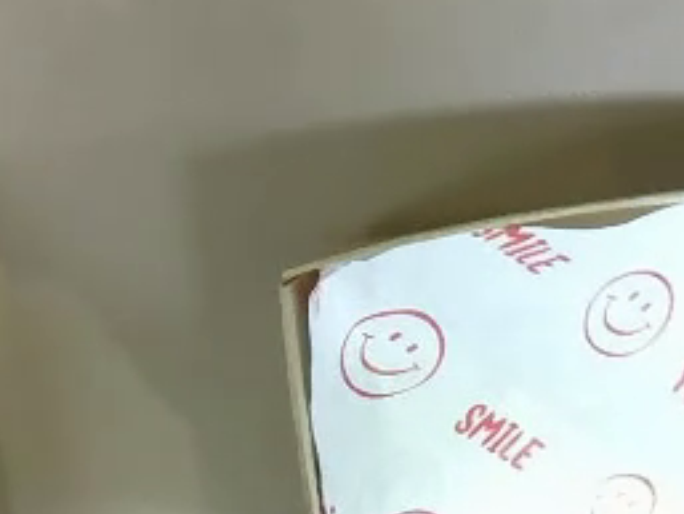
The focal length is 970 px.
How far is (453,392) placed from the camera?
167 mm

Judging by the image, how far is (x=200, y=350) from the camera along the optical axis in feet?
0.558

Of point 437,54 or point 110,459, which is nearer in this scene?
point 437,54

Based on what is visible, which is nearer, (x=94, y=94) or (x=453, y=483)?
(x=94, y=94)

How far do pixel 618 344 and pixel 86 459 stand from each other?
102 millimetres

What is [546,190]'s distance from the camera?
164 mm

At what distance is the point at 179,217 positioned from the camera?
16.1cm

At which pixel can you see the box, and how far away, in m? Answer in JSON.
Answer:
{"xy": [656, 467], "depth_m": 0.183}

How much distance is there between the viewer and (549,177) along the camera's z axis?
0.535ft

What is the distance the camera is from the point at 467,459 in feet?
0.567

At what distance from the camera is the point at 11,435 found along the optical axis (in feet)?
0.570

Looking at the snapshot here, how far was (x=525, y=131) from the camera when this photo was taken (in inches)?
6.29

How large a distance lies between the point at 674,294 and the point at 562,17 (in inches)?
2.14

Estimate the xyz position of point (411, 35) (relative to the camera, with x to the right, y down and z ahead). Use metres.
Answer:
(0.011, -0.036, 0.153)

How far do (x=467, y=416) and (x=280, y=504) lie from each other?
42mm

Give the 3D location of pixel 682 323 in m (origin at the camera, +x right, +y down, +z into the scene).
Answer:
(0.063, 0.012, 0.171)

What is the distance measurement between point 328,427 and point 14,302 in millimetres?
60
